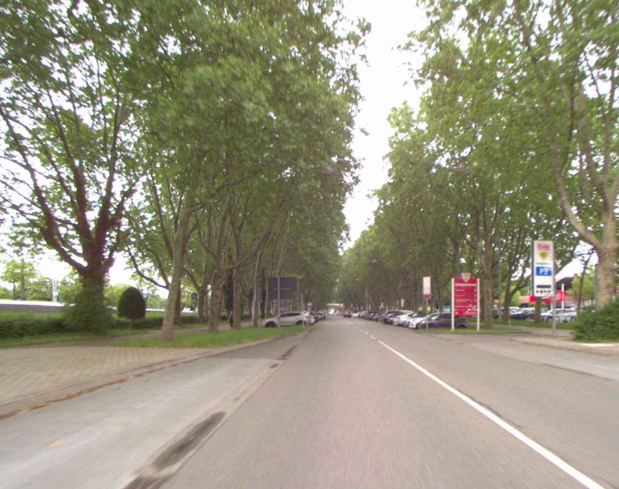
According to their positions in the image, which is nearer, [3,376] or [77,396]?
[77,396]

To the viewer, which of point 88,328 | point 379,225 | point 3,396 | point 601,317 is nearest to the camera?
point 3,396

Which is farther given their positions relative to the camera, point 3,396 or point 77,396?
point 77,396

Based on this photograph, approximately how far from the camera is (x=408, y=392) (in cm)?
806

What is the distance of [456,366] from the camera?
11.7m

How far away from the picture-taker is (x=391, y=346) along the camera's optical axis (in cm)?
1783

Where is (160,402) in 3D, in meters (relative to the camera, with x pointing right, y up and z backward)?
(-2.79, -2.98, -8.03)

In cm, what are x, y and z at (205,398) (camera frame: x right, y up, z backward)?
(-202, -302, -830)

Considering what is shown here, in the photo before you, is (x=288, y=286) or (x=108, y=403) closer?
(x=108, y=403)

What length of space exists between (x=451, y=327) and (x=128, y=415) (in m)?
28.8

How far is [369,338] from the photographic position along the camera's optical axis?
75.4 ft

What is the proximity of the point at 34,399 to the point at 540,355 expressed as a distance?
48.6 feet

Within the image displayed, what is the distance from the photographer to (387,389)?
8.40 meters

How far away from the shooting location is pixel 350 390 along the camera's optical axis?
8.58m

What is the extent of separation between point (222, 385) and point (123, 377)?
2.27 metres

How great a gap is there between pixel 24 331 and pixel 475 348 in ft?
68.3

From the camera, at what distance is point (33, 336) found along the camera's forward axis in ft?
70.9

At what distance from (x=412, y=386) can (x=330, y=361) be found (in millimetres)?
5336

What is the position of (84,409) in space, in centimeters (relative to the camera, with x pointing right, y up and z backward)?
(-390, -289, -754)

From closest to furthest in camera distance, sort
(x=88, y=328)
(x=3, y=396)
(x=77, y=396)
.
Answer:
(x=3, y=396), (x=77, y=396), (x=88, y=328)

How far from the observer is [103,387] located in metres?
9.09

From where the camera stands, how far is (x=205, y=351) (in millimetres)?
15441

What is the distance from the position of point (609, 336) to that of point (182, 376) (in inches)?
647
